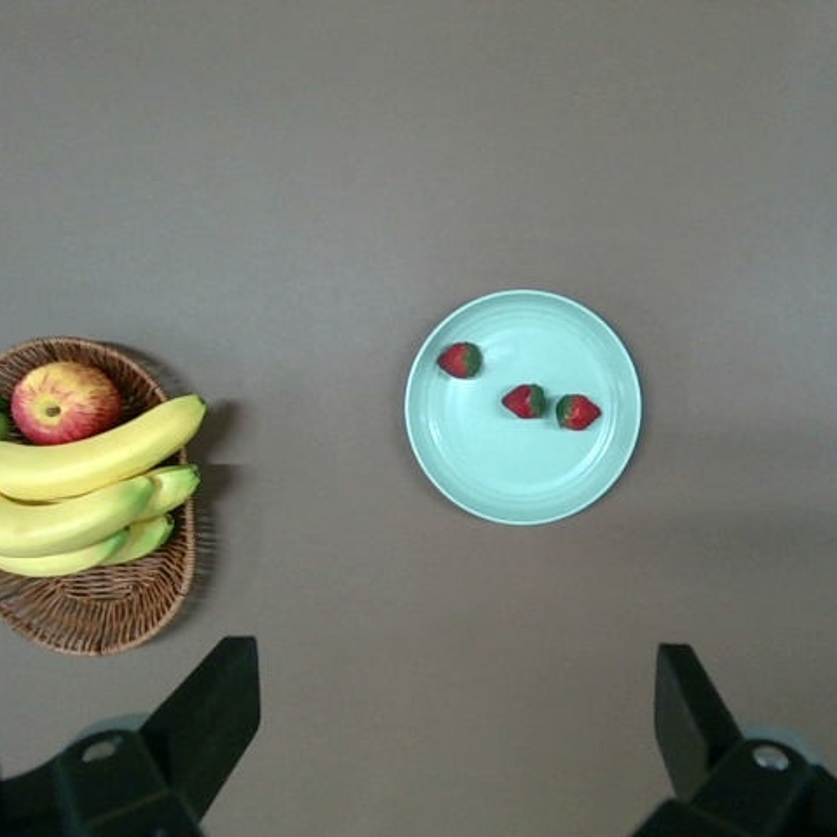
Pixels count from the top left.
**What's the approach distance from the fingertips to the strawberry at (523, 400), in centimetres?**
41 centimetres.

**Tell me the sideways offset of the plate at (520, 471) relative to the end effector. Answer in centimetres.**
Right: 3 centimetres.

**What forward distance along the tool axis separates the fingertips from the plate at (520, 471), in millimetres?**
432 millimetres.

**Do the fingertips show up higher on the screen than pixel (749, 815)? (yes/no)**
Yes.

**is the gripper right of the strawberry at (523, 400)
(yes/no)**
No.

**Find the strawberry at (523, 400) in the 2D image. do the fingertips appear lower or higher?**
Lower.

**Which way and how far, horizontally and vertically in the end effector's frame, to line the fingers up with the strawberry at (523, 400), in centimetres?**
Right: 3 centimetres; up: 5 centimetres.

